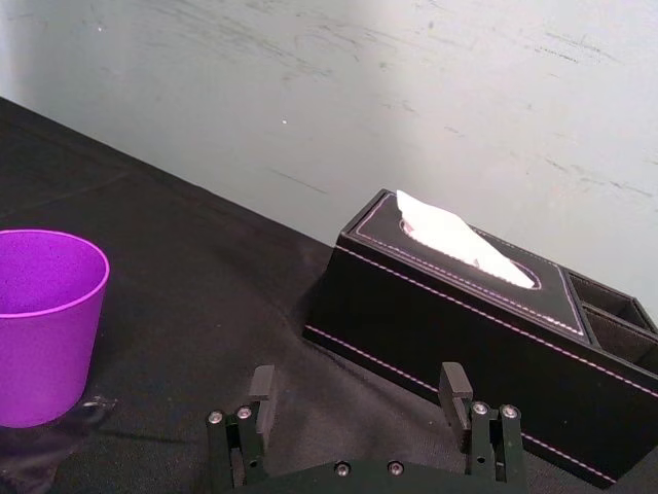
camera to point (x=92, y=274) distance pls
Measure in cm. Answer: I'd say 20.4 centimeters.
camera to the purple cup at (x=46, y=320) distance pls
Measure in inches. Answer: I'd estimate 6.2 inches.
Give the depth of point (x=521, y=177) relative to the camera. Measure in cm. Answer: Approximately 60.0 centimeters.
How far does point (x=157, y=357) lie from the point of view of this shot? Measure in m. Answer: 0.254 meters, roughly.
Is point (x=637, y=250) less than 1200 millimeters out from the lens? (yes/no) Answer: Yes.
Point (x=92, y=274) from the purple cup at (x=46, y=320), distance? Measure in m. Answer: Roughly 0.050 meters in a straight line.
